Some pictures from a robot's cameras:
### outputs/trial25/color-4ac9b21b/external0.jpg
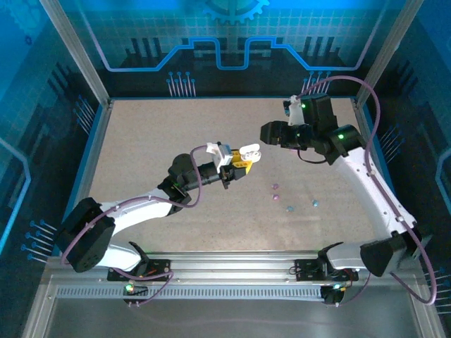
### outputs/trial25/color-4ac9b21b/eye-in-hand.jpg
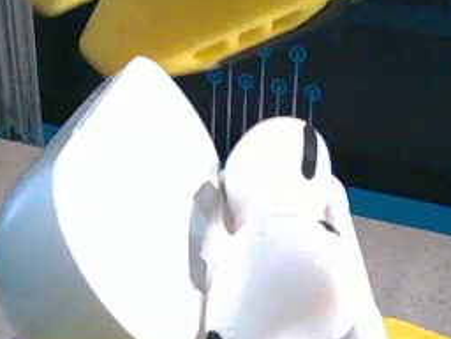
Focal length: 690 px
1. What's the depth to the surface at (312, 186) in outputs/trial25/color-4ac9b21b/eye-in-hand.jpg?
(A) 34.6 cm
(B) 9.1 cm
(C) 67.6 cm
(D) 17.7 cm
B
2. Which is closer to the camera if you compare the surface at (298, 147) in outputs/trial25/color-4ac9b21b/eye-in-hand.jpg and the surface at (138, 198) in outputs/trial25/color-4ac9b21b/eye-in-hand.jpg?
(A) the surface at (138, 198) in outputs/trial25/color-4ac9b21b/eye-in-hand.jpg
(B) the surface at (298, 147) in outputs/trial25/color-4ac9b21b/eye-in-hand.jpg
A
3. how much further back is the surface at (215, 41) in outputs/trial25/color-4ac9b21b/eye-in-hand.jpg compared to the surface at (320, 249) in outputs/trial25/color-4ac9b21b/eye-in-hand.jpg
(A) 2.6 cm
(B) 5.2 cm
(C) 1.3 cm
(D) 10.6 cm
D
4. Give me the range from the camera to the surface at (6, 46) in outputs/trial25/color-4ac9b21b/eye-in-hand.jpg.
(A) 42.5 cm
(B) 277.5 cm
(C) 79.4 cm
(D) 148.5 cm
C
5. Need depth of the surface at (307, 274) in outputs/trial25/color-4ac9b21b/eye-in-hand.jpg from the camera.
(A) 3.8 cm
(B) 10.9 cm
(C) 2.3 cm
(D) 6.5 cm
D
